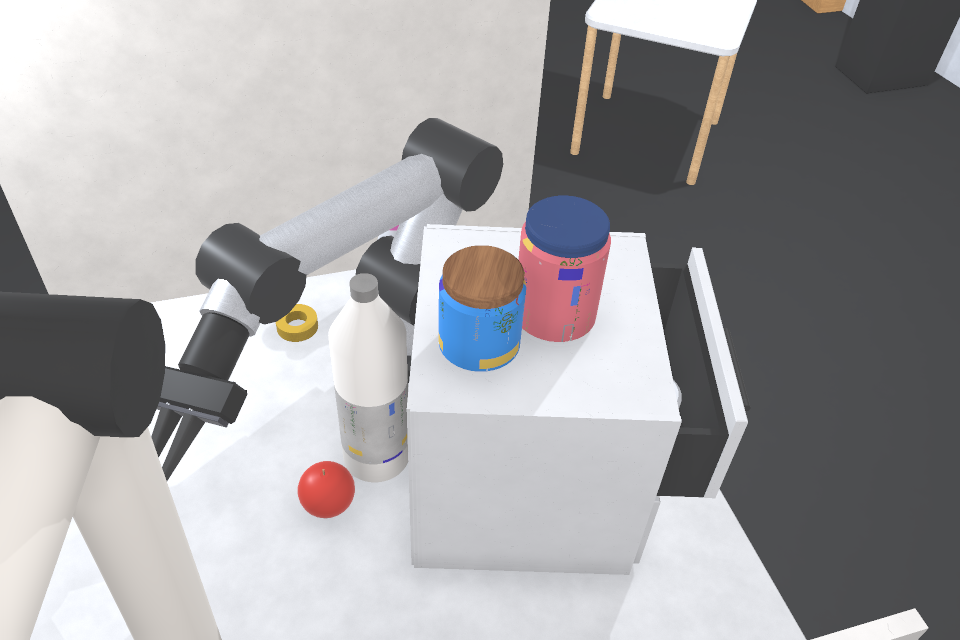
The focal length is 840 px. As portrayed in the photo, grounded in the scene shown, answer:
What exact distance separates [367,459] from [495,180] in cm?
39.7

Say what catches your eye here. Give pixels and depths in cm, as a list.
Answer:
- jar [563,266]: 79.0 cm

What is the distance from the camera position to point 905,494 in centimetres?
184.7

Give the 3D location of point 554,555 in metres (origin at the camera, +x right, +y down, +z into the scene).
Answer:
(0.087, 0.275, 0.985)

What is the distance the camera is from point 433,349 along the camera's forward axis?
0.857 m

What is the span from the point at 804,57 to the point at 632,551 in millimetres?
2813

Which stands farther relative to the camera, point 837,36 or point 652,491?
point 837,36

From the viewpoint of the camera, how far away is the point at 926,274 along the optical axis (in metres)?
2.371

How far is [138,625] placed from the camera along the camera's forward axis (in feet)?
2.025

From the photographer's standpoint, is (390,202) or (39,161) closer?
(390,202)

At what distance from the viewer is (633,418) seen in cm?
80.4

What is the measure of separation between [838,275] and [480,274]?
6.096ft

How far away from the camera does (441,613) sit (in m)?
0.971

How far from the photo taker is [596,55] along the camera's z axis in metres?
3.185

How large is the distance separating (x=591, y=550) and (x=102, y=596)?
1.851ft

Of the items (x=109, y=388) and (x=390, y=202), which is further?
(x=390, y=202)

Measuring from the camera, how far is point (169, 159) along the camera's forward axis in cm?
140.9

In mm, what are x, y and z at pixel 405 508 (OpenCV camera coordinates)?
(-94, 238, 1067)
